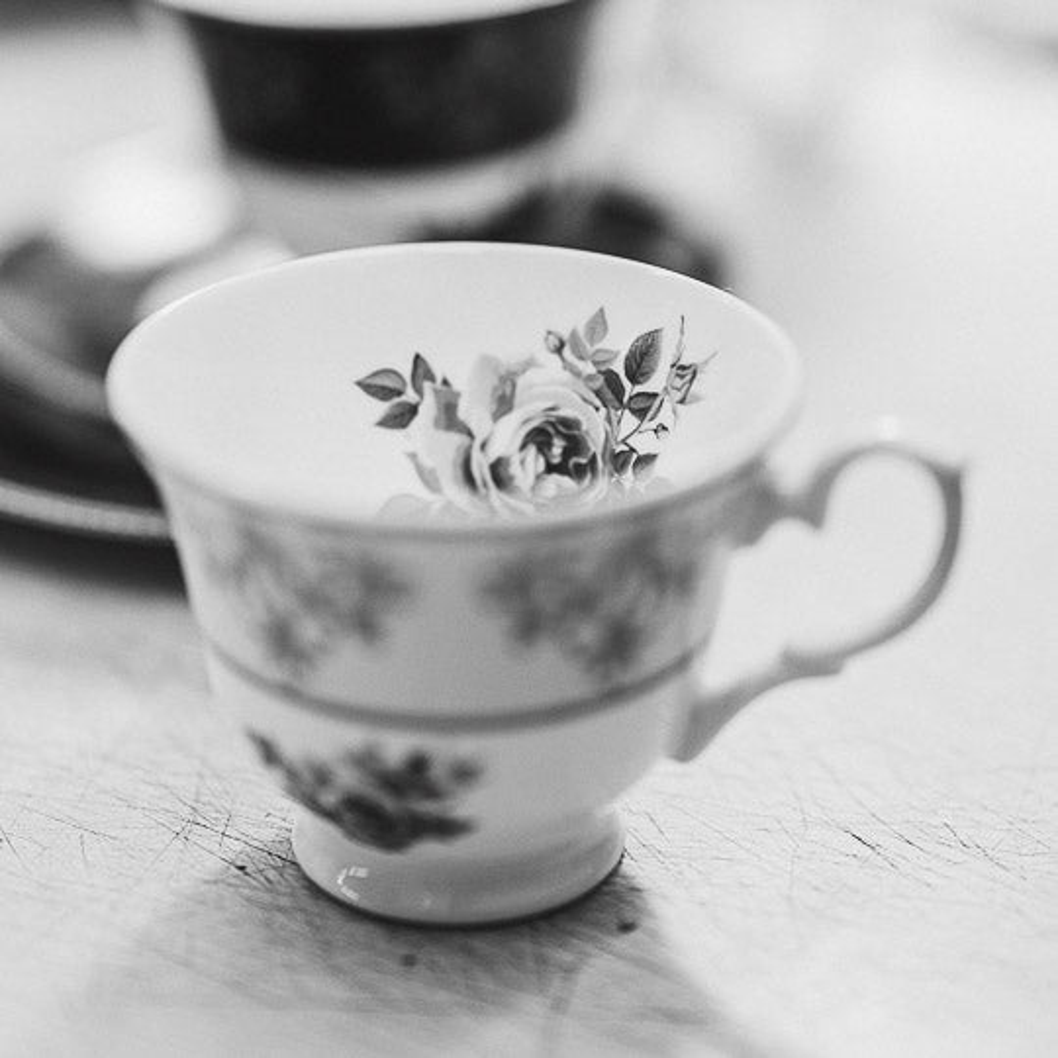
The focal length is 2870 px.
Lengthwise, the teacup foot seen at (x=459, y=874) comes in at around 4.1 centimetres.
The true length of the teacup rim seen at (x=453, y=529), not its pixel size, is 8.6 centimetres.
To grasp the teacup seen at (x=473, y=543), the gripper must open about 8.7 centimetres.
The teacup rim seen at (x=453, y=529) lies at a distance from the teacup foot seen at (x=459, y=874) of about 6.0 centimetres.
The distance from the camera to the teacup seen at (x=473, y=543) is 34.9 centimetres.
